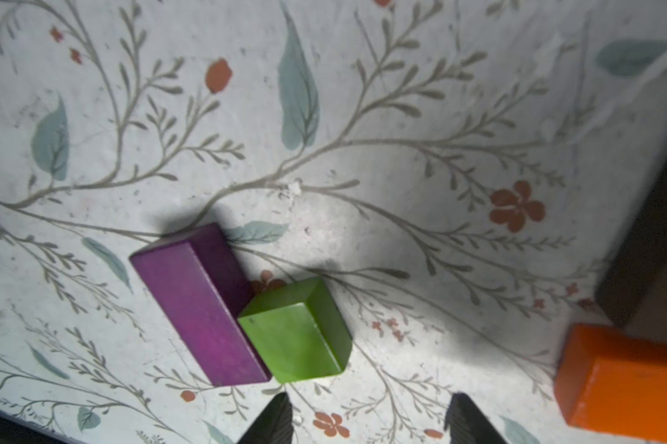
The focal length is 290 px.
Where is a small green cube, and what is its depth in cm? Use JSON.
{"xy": [291, 320], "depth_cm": 9.5}
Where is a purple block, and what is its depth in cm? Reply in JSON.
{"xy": [188, 269], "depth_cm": 9.3}
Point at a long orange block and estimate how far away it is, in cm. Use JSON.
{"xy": [635, 387], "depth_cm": 8.2}
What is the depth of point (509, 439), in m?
0.12
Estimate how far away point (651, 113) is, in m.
0.07
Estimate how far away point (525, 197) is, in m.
0.08
